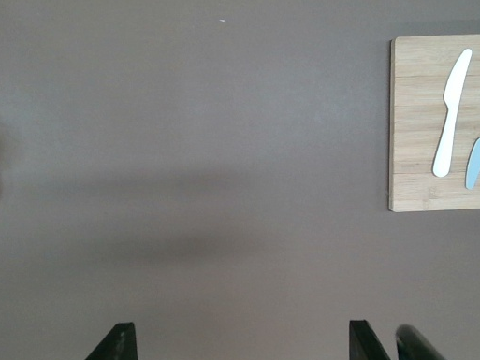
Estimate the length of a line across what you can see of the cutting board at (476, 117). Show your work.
True size ≈ 23.8 cm
Opposite edges: (476, 35), (476, 208)
Apparent size = 208 - 35 = 173 px
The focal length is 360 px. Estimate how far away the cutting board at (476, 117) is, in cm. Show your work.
Distance = focal length × true size / apparent size = 360 × 23.8 / 173 = 49.5 cm
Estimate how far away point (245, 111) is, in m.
0.501
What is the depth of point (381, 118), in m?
0.509
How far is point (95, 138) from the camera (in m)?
0.499
